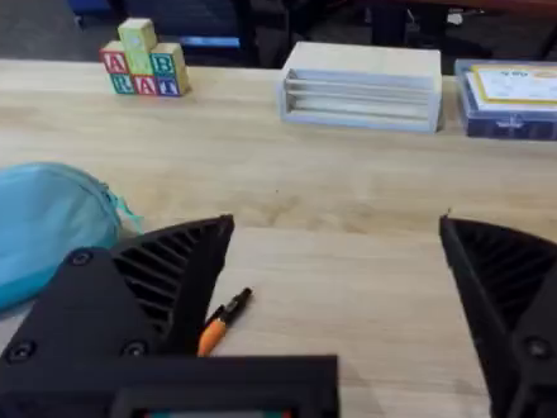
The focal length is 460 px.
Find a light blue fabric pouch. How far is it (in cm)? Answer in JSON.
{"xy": [13, 215], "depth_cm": 32.6}
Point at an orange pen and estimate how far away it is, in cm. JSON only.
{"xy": [227, 316], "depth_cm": 33.3}
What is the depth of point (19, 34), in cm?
298.3
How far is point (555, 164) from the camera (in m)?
0.48
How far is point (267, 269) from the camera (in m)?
0.38
